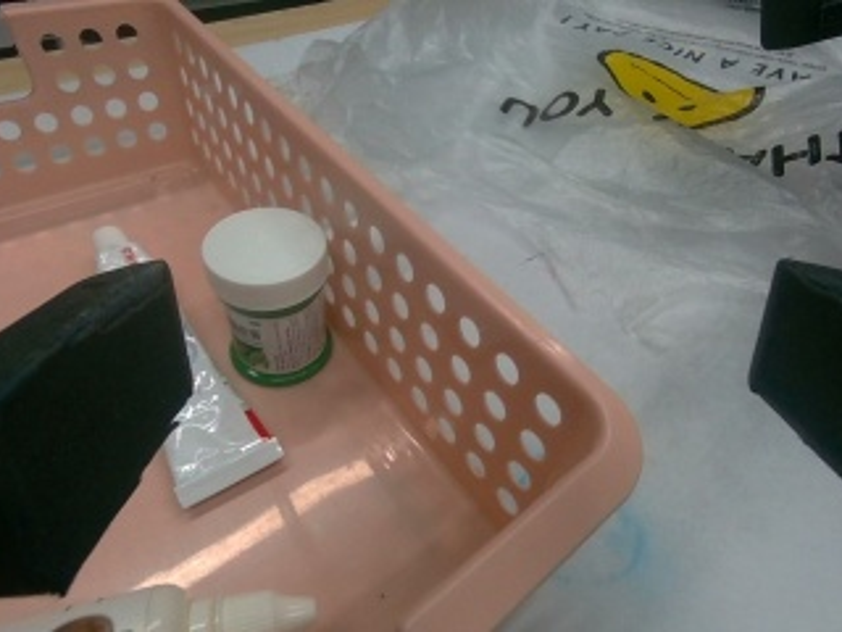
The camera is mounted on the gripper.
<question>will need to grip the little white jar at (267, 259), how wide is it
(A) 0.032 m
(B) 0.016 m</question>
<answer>(A) 0.032 m</answer>
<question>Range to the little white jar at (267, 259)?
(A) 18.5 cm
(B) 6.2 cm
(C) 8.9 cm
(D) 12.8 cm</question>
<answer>(A) 18.5 cm</answer>
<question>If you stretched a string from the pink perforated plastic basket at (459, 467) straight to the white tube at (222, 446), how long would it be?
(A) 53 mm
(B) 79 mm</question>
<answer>(B) 79 mm</answer>
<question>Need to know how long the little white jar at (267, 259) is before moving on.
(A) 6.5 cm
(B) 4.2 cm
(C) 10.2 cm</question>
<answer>(A) 6.5 cm</answer>
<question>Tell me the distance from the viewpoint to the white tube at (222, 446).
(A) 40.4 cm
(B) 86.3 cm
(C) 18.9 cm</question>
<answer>(C) 18.9 cm</answer>
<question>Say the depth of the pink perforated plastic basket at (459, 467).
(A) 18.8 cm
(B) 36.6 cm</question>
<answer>(A) 18.8 cm</answer>
